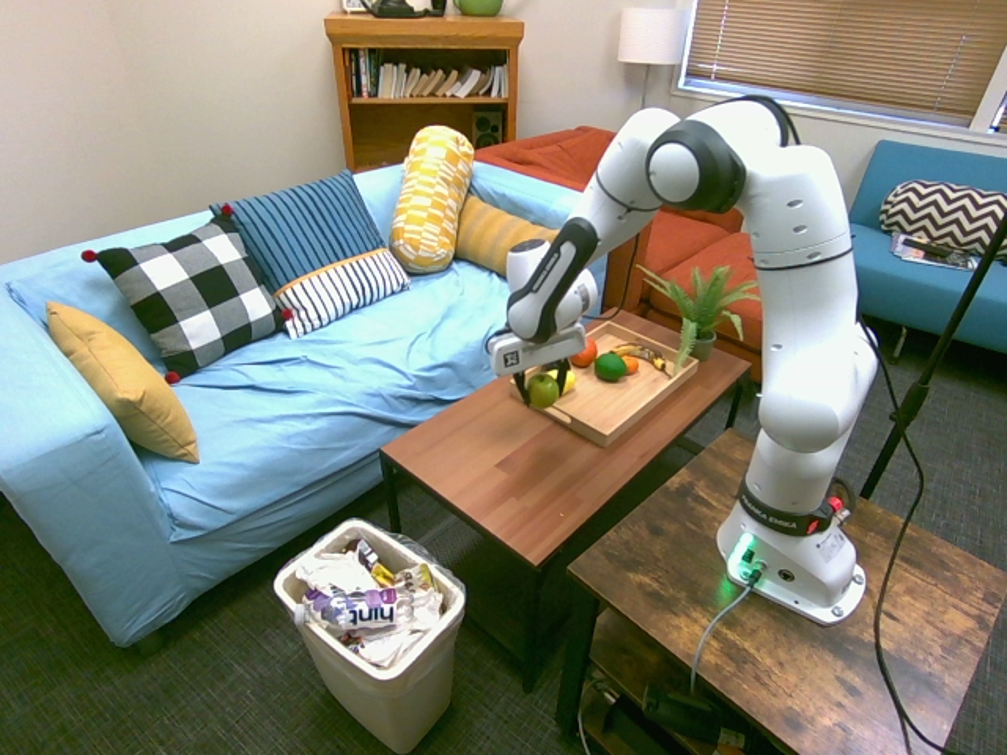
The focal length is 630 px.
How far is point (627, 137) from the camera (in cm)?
84.7
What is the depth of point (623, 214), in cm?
90.1
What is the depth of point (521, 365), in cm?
124.0
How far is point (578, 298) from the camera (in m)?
1.073
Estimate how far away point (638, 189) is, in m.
0.866
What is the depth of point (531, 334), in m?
1.047
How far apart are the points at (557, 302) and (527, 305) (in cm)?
5.5
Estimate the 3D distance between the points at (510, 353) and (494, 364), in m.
0.037
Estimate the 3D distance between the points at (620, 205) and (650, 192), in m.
0.045
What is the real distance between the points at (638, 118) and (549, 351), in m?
0.510
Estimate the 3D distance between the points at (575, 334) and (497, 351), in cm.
16.1
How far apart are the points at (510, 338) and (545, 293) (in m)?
0.229
